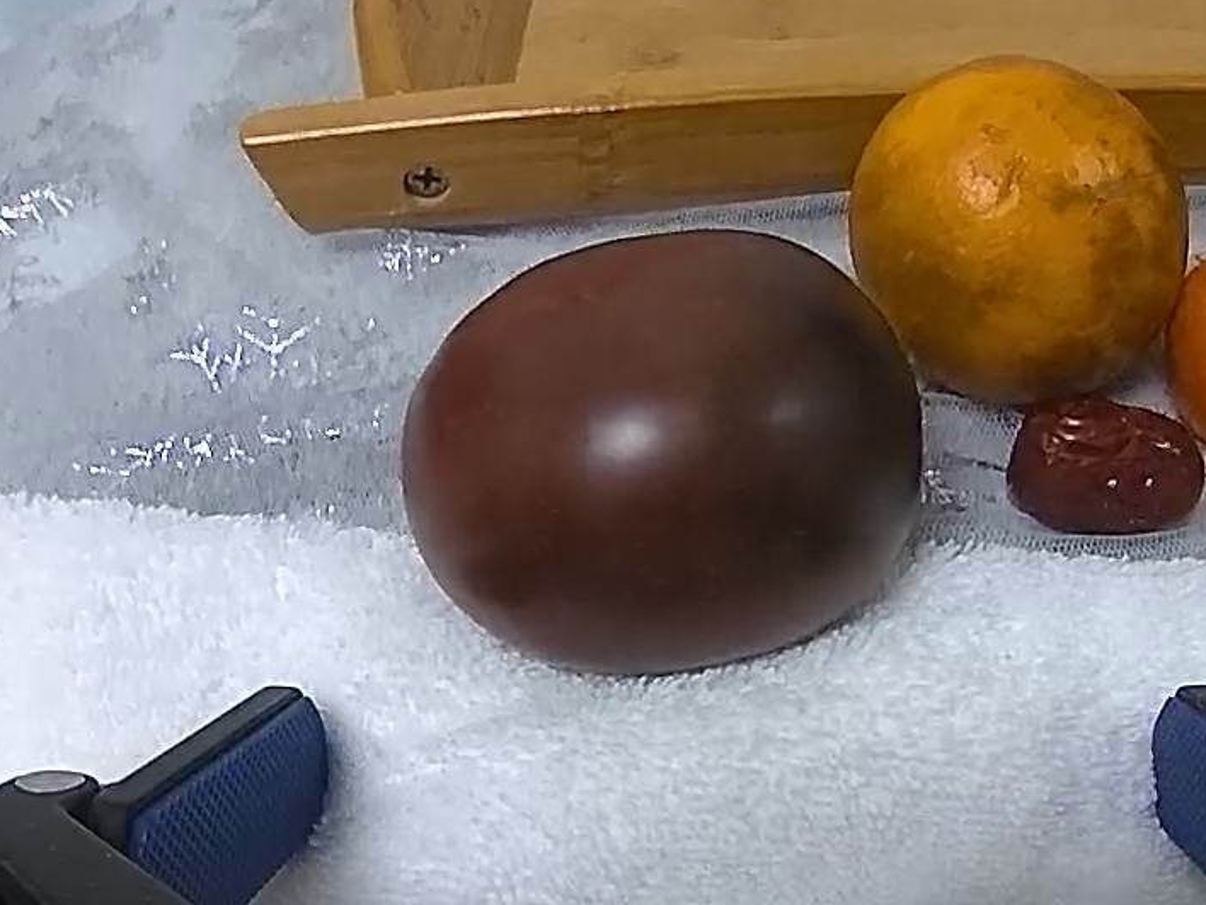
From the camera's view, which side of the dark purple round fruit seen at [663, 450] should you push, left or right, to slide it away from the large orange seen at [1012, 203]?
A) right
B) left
A

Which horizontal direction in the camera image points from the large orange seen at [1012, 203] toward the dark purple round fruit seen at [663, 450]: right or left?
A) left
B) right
A

